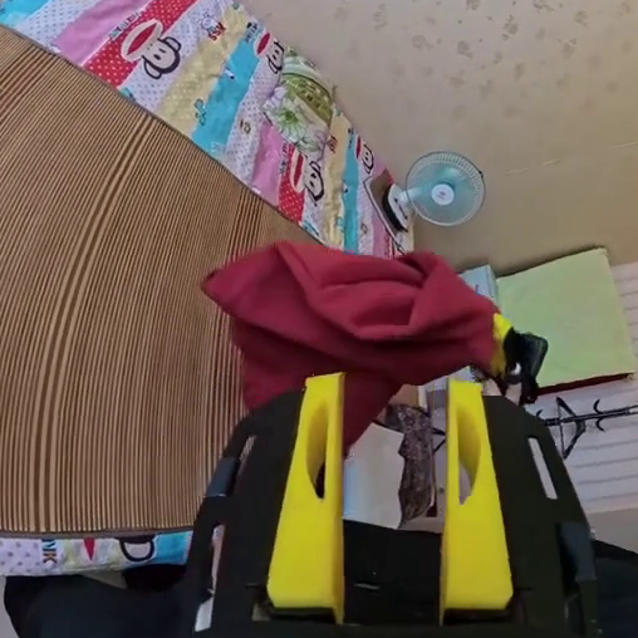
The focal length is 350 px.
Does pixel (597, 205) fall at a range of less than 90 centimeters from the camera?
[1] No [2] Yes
1
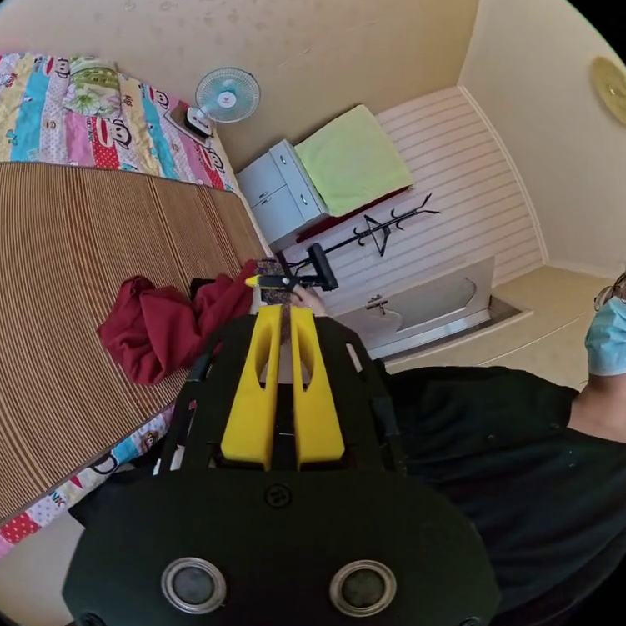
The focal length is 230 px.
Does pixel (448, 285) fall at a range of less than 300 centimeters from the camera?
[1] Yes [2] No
1
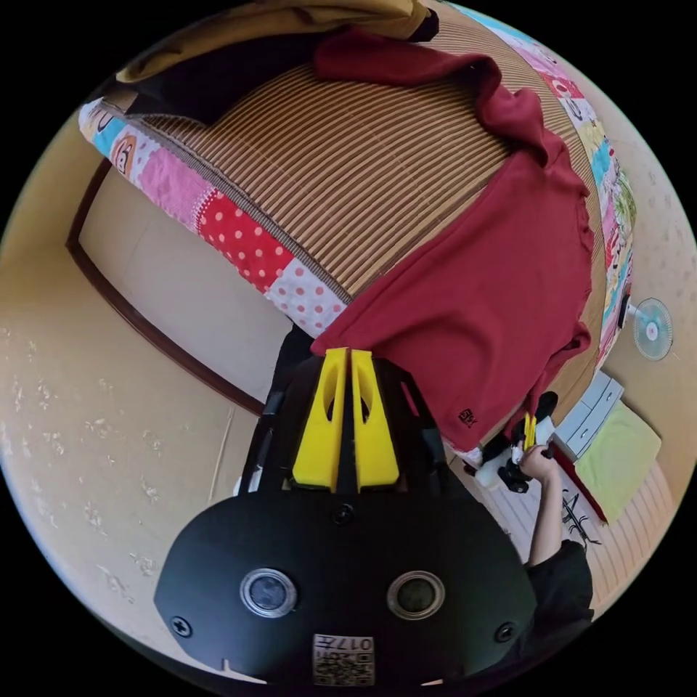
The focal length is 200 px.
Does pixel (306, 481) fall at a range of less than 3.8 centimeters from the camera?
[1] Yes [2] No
2
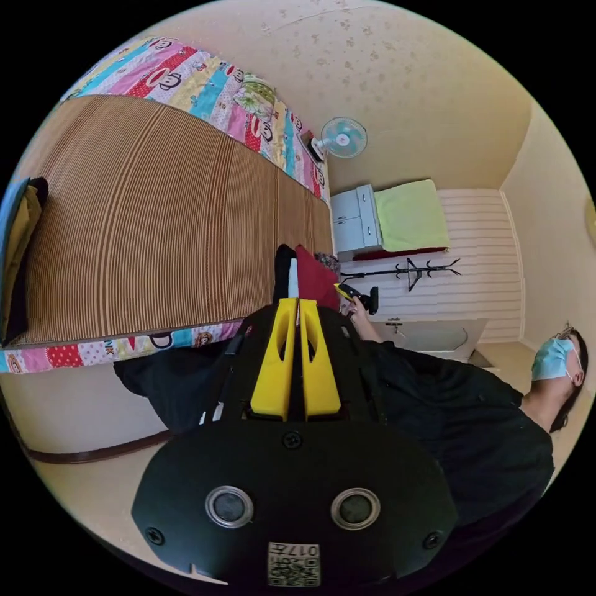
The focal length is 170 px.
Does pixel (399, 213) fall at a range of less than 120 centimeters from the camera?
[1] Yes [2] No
2
